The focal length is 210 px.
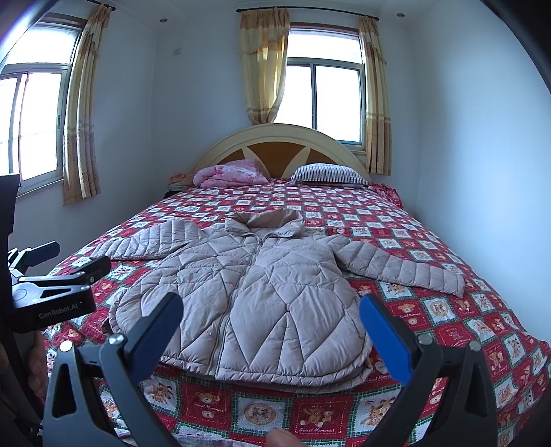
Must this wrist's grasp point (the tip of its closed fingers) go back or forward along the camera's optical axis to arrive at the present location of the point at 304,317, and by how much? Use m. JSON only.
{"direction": "forward", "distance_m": 0.191}

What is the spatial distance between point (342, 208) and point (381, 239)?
1.269 feet

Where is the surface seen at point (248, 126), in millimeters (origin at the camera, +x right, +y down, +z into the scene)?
(-218, -1096, 1951)

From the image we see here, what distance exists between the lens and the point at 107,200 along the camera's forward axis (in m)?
1.490

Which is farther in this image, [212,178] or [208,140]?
[208,140]

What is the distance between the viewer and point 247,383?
0.848ft

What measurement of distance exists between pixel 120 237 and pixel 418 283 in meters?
1.091

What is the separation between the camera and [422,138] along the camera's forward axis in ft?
5.443

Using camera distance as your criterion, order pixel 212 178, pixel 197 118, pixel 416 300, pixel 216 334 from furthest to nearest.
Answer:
pixel 197 118 → pixel 212 178 → pixel 416 300 → pixel 216 334

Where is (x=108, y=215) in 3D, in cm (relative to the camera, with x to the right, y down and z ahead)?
(-147.7, -17.7, 152.3)

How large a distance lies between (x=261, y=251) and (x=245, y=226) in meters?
0.174

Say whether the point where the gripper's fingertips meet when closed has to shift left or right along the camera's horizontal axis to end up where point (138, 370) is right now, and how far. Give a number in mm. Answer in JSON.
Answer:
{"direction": "left", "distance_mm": 56}

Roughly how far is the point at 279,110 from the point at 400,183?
148.8 centimetres

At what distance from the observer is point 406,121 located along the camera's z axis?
1.649 m

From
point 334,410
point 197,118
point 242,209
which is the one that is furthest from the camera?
point 197,118

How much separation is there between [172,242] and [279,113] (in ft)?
5.974

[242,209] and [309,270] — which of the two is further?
[242,209]

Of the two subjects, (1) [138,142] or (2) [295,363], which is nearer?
(2) [295,363]

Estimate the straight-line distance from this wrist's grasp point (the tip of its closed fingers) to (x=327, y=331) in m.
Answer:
0.225

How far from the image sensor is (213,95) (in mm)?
1830

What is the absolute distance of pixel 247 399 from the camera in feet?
0.818

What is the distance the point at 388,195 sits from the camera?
65.82 inches

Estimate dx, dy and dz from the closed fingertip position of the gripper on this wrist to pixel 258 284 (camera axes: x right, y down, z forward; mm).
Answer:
(-23, 64, 288)

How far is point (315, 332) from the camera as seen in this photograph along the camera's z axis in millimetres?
297

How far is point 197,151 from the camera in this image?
2.077m

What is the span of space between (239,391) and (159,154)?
253.4 cm

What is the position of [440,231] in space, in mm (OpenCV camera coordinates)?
(1615, -23, 1522)
